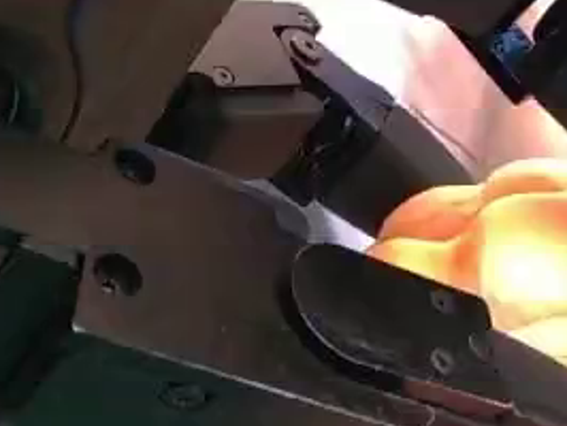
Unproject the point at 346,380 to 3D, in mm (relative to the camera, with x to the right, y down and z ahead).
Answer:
(6, 16, 81)

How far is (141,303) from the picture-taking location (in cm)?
7.2

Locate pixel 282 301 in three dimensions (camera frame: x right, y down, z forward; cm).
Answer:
(0.0, 0.8, 8.1)

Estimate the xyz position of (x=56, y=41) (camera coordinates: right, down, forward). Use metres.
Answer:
(-0.020, -0.015, 0.074)

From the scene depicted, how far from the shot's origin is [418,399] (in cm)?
8.6

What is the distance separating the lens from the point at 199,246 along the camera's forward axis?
79mm

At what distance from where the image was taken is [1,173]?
2.74 inches

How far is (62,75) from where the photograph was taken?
0.078m

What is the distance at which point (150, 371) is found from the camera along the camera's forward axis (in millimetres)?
71

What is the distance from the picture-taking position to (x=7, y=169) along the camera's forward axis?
70mm

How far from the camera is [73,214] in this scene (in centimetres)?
7.2

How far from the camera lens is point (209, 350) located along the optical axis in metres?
0.073
